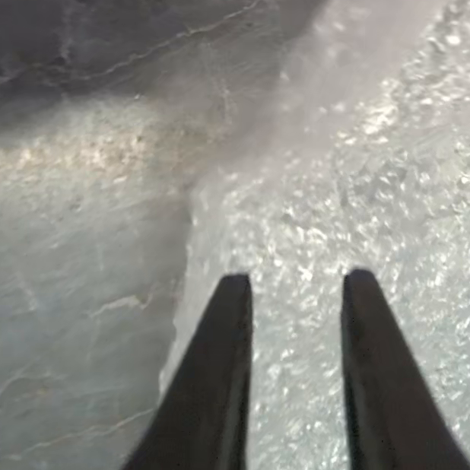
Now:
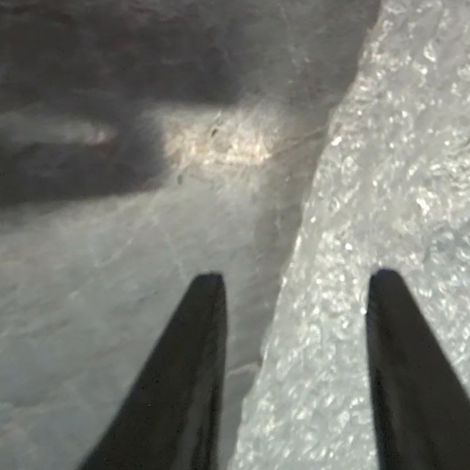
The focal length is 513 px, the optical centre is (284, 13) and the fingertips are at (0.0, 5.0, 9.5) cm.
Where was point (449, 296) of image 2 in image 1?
[372, 238]
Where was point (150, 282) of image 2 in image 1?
out of view
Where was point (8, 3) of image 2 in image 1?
out of view
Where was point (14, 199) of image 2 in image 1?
out of view
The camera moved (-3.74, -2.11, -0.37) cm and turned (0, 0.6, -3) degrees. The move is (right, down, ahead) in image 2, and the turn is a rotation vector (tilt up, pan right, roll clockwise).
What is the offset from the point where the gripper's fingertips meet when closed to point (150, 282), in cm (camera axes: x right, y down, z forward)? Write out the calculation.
Same point in image 1: out of view, so can't triangulate
Estimated depth ≈ 11.5 cm
Right of the camera ≈ -3.0 cm
Down from the camera ≈ 5.7 cm
From the fingertips = (right, down, depth) − fingertips = (-3.0, 5.7, 11.5) − (0.0, 5.0, 9.5) = (-3.0, 0.7, 2.0) cm
Between the fingers? maybe
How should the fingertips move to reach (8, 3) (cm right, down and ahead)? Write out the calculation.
Same point in image 1: out of view, so can't triangulate
Estimated depth ≈ 8.4 cm
Right of the camera = (x − centre x) × depth ÷ focal length = (8 − 284) × 8.4 ÷ 513 = -4.5 cm
Down from the camera = (y − centre y) × depth ÷ focal length = (3 − 13) × 8.4 ÷ 513 = -0.2 cm
From the fingertips = (right, down, depth) − fingertips = (-4.5, -0.2, 8.4) − (0.0, 5.0, 9.5) = (-4.5, -5.2, -1.1) cm
Between the fingers? no
